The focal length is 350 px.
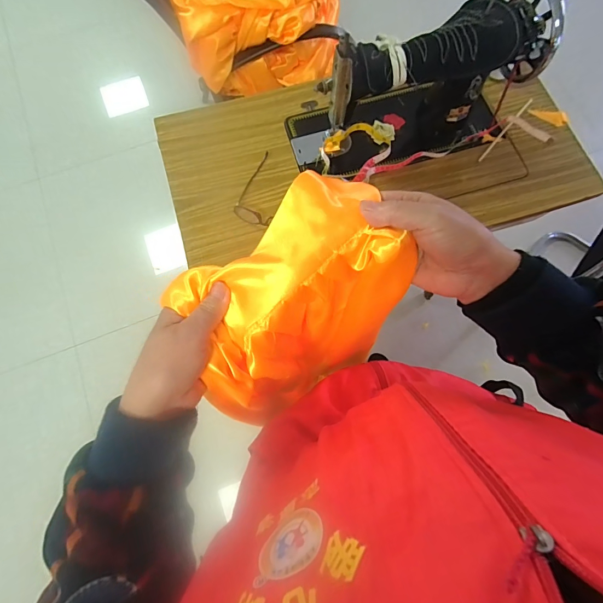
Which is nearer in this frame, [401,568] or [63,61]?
[401,568]

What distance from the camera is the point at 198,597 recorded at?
7.81 inches

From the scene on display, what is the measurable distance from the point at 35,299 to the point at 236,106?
3.719ft

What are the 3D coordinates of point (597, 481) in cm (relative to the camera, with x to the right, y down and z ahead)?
(12.7, 7.7, 15.4)

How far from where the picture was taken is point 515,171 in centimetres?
67.4

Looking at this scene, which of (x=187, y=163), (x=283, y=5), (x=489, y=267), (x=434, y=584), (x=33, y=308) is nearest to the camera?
(x=434, y=584)

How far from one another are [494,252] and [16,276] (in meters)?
1.668

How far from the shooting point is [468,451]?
0.601 ft

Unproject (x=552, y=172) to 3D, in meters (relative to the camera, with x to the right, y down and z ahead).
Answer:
(0.475, -0.244, 0.671)

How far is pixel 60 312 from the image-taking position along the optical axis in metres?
1.318

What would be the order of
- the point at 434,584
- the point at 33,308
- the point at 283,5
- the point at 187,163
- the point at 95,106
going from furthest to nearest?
the point at 95,106, the point at 33,308, the point at 283,5, the point at 187,163, the point at 434,584

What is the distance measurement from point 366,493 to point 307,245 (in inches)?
6.84

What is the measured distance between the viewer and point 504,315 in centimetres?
29.6

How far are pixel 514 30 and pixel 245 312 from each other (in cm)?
60.9

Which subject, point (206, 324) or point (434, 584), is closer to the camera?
point (434, 584)

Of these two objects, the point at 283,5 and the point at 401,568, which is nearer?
the point at 401,568

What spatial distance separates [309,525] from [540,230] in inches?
70.10

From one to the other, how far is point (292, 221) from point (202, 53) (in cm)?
86.6

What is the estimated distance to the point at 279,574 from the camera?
0.560ft

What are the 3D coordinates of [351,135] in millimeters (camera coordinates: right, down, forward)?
(100, -337, 712)

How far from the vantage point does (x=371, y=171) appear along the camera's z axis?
672 millimetres

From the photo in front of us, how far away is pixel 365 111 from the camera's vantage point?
74.7 centimetres

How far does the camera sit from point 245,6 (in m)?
0.873
